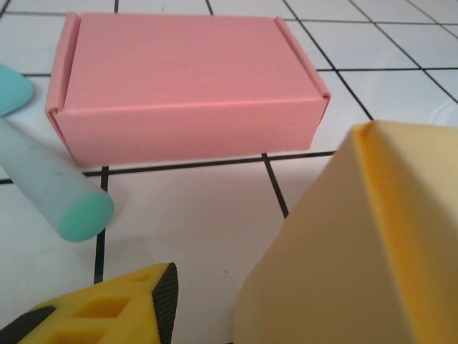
Question: Please provide the x, y, z coordinates, in inches, of the teal trowel in a frame centered at the closed fingertips of the gripper and aligned with the camera (x forward, y right, z up).
Answer: [0.8, -2.5, 0.8]

